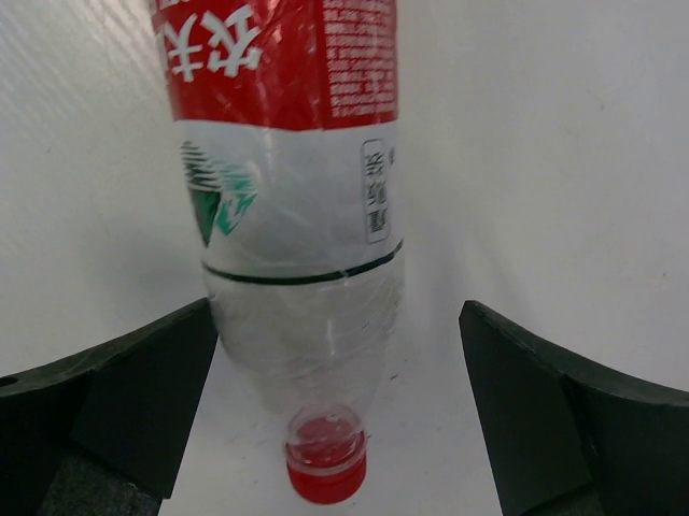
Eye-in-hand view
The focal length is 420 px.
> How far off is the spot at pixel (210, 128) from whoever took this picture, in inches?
The spot at pixel (210, 128) sits about 3.8 in away.
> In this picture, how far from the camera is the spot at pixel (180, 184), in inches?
Looks like 5.8 in.
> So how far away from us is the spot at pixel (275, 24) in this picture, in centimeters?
I'd say 8.6 cm.
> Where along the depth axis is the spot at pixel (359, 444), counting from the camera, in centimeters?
It's roughly 16.2 cm from the lens.
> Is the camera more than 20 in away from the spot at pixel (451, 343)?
Nope
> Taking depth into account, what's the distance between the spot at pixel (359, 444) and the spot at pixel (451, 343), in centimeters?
approx 7.1 cm
